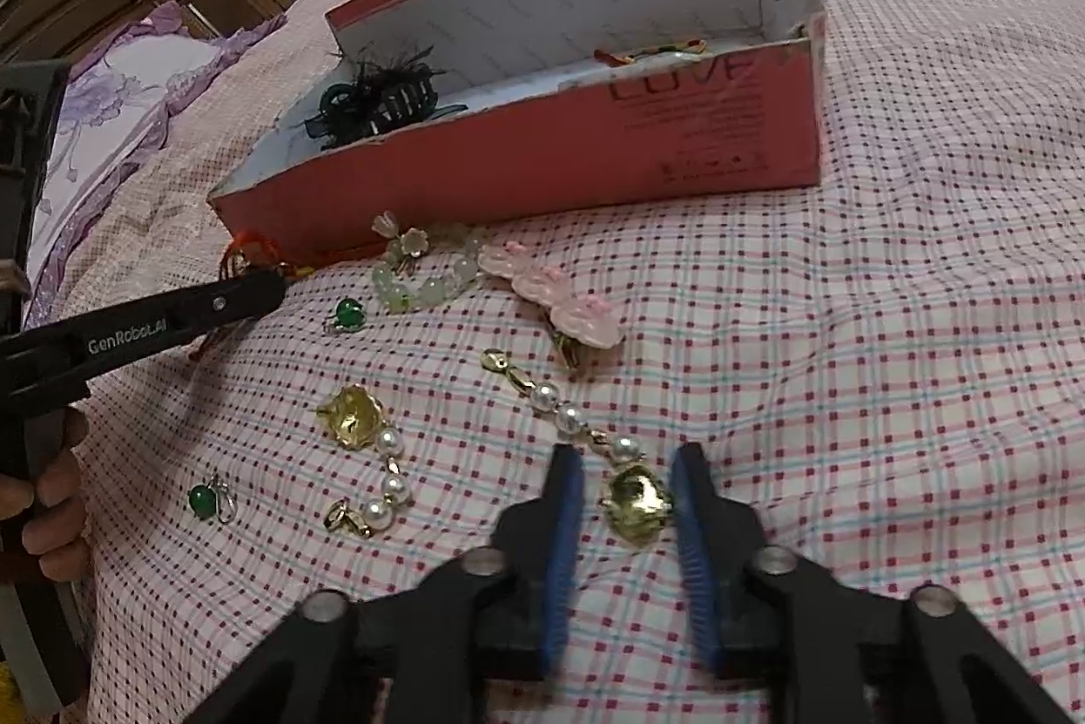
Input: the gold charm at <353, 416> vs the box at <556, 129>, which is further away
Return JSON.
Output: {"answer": "box"}
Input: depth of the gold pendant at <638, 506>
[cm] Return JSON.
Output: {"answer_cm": 10.6}
